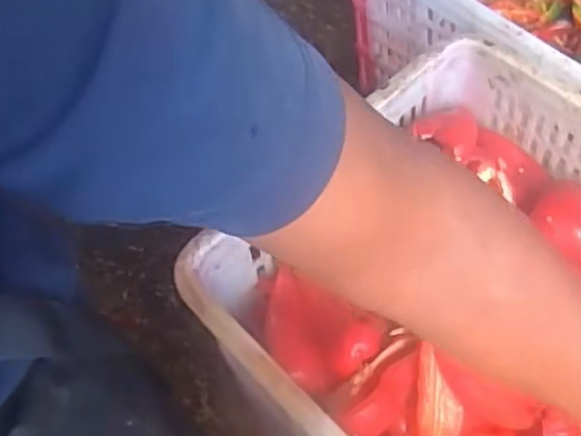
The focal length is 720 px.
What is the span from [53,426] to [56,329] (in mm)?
52

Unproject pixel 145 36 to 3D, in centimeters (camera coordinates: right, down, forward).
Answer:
(-3.9, -5.1, 20.5)

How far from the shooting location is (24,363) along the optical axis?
15.08 inches

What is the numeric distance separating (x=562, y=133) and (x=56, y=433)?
1.603 feet

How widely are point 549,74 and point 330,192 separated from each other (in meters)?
0.422

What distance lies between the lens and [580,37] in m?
0.939

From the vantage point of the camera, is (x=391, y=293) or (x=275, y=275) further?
(x=275, y=275)

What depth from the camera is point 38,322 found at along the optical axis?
0.389 m

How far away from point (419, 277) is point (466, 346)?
0.050m

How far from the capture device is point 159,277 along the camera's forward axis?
34.71 inches

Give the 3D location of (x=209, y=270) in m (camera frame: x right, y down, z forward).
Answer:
(-0.059, 0.038, 0.577)

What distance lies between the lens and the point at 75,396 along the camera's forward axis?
0.388 metres

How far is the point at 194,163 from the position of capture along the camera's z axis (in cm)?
23.0

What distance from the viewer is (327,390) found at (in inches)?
22.46

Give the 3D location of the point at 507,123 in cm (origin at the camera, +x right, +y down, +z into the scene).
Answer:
(21.4, -9.3, 68.3)

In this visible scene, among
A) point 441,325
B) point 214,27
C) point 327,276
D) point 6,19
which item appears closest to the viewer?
point 6,19

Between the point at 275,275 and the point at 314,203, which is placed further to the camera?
the point at 275,275

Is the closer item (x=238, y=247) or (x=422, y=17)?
(x=238, y=247)

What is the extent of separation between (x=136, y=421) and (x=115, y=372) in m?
0.035

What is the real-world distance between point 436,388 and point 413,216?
0.262 metres

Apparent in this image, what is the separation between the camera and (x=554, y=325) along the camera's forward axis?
0.337 metres

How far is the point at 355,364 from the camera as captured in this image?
0.567 m

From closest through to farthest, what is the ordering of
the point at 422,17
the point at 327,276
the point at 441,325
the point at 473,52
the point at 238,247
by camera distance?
the point at 327,276 → the point at 441,325 → the point at 238,247 → the point at 473,52 → the point at 422,17
